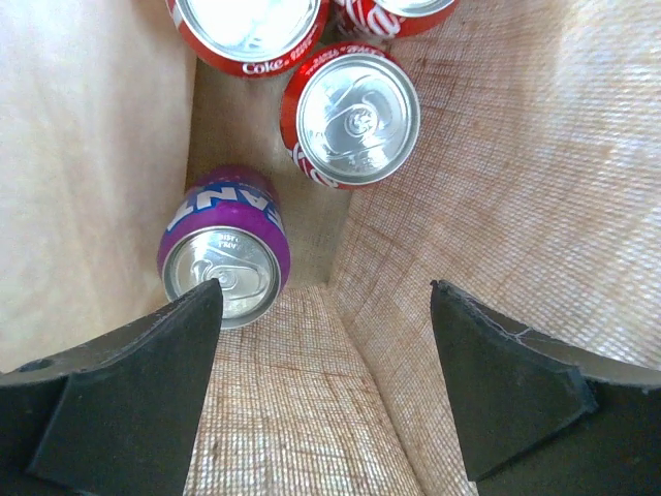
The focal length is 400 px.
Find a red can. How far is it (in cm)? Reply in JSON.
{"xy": [384, 20], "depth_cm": 16.6}
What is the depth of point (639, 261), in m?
0.117
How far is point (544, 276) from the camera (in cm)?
14.6
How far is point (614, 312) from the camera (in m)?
0.120
